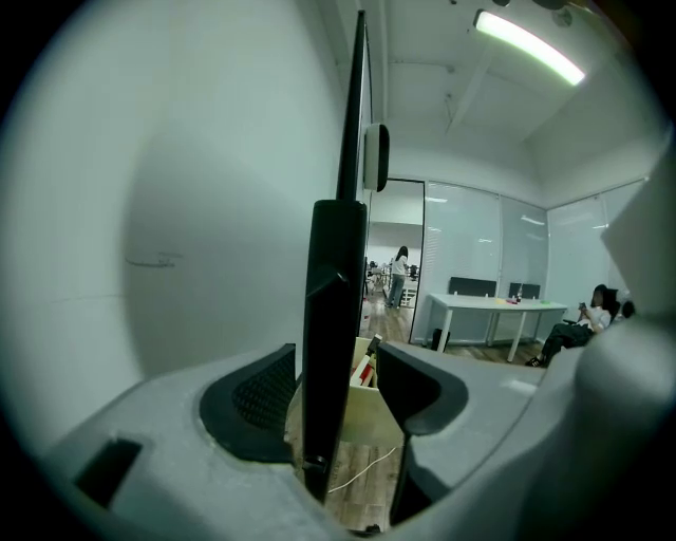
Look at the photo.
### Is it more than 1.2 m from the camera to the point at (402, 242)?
yes

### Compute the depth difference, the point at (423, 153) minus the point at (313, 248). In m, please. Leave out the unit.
1.8

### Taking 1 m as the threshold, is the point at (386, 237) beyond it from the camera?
yes

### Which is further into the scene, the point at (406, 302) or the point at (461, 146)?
point at (406, 302)

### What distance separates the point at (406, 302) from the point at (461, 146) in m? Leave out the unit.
3.0

